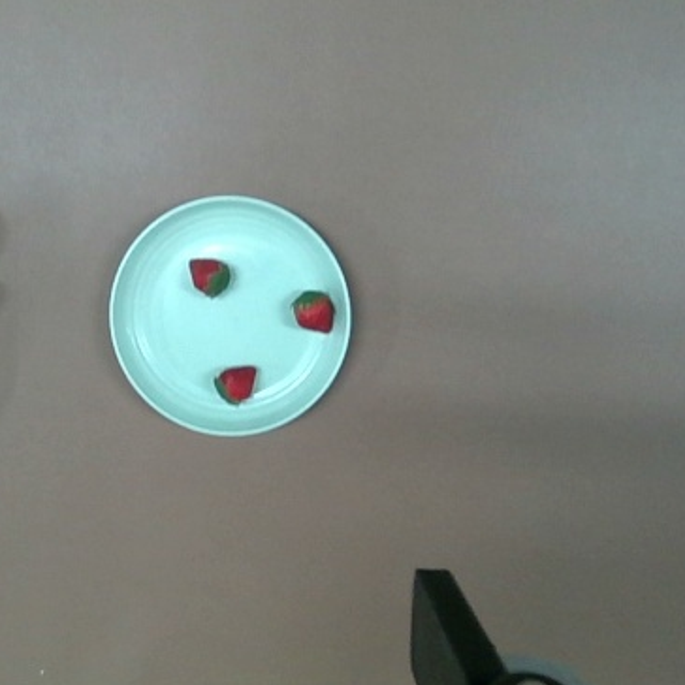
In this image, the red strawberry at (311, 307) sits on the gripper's right.
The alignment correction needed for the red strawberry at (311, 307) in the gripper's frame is 63 mm to the right and 47 mm up.
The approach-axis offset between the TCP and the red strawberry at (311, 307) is 428 mm.
